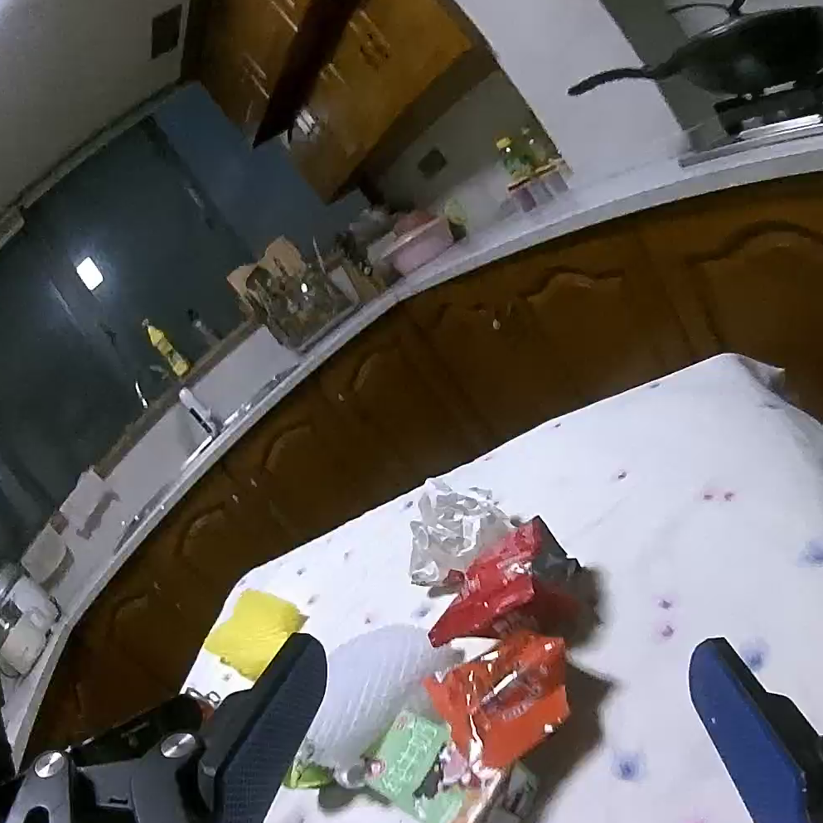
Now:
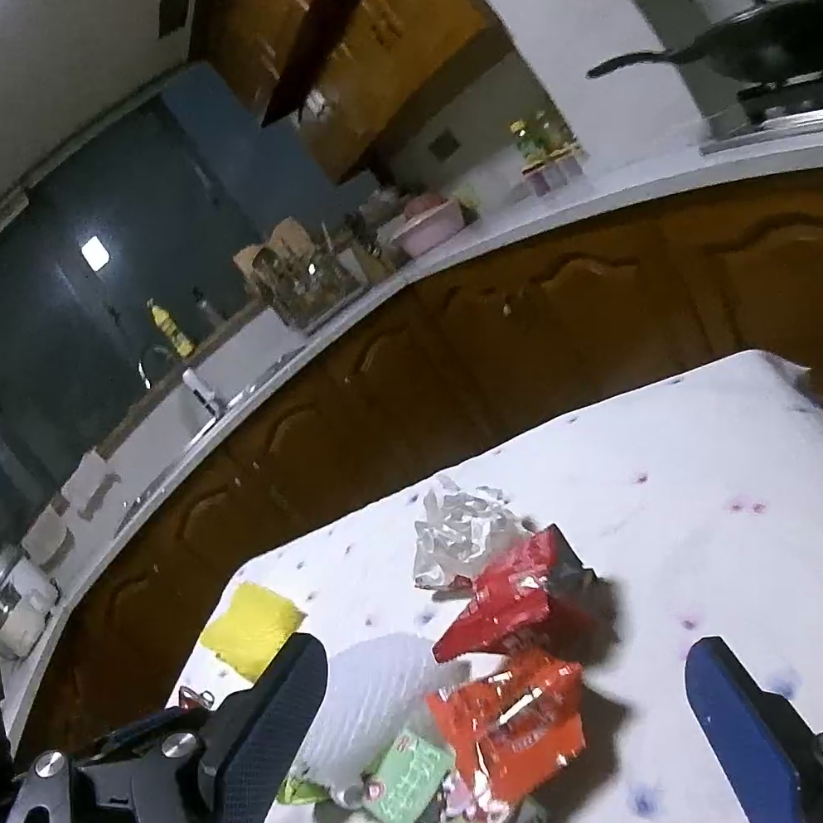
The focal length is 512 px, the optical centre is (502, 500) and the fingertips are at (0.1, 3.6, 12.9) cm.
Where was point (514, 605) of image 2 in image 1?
[502, 589]
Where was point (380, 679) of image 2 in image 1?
[379, 666]
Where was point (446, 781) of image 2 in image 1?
[442, 754]
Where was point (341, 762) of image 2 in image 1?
[344, 743]
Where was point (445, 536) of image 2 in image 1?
[438, 532]
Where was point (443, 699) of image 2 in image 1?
[439, 681]
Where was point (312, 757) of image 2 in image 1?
[316, 740]
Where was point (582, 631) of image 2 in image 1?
[566, 614]
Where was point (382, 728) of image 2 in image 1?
[382, 712]
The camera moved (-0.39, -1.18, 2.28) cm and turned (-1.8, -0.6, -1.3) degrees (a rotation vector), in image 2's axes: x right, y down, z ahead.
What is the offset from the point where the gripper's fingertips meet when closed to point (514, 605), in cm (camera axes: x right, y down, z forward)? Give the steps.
In image 1: (502, 589)
Lens distortion: small
Without the rotation = (502, 589) rotated by (1.8, 0.6, 1.3) degrees = (506, 573)
Disparity in y = 573 - 605 = -32 px
Pixels from centre = 573 - 500 = 73 px
Depth = (focal length × move down - pixels from centre × move ahead) / disparity = (512 × (-1.18) - 73 × 2.28) / (-32) = (-604.16 - 166.44) / (-32) = -770.6 / (-32) = 24.1 cm
Right of the camera = (x - centre x) × depth / focal length = (514 - 502) × 24.1 / 512 = 0.6 cm
Down from the camera = (y - centre y) × depth / focal length = (605 - 500) × 24.1 / 512 = 4.9 cm
From the fingertips = (right, down, depth) - fingertips = (0.6, 4.9, 24.1) - (0.1, 3.6, 12.9) = (0.5, 1.3, 11.2) cm
Between the fingers? no
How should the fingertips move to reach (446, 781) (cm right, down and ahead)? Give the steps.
In image 1: (442, 754)
Lens distortion: too large to triangulate
Estimated depth ≈ 20.3 cm
Right of the camera ≈ -2.5 cm
Down from the camera ≈ 12.6 cm
From the fingertips = (right, down, depth) - fingertips = (-2.5, 12.6, 20.3) - (0.1, 3.6, 12.9) = (-2.6, 9.0, 7.4) cm
Between the fingers? no
